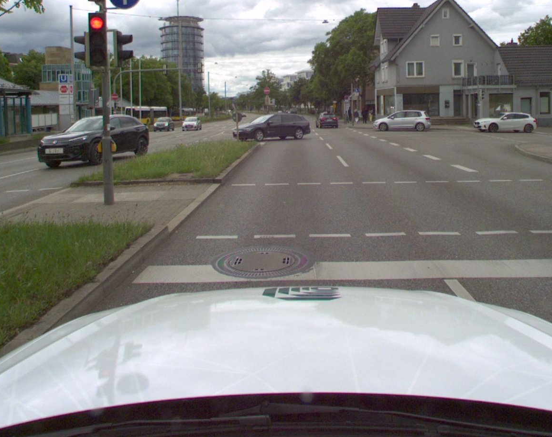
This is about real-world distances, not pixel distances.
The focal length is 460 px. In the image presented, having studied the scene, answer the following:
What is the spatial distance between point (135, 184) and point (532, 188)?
7.99 meters

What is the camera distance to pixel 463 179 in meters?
10.3

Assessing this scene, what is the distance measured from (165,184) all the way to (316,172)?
12.5ft

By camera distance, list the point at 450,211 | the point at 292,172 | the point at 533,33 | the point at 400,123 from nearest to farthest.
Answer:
the point at 450,211 → the point at 292,172 → the point at 400,123 → the point at 533,33

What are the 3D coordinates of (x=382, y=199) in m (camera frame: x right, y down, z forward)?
(1.85, -0.33, 8.05)

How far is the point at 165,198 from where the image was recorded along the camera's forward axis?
27.7 feet

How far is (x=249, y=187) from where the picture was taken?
963cm

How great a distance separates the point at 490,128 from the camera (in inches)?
1272

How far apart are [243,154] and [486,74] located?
35.2 meters

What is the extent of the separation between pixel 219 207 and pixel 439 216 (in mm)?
3398

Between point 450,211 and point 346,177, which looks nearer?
point 450,211

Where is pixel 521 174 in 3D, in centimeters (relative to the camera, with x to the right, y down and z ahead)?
(577, -101, 1069)

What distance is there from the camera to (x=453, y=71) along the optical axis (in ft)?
135

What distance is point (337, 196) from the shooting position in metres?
8.47

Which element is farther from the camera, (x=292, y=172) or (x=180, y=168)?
(x=292, y=172)

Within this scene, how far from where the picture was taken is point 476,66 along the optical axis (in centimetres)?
4098

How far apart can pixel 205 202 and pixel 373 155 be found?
29.8 feet

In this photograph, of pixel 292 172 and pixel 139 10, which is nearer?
pixel 139 10

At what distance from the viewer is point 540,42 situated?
46260 millimetres

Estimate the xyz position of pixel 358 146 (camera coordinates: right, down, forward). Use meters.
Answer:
(3.54, -3.01, 19.55)

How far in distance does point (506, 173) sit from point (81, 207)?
9260 millimetres

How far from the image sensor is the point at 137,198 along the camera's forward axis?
8539mm

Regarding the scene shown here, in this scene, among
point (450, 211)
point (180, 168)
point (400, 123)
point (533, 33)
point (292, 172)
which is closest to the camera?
point (450, 211)
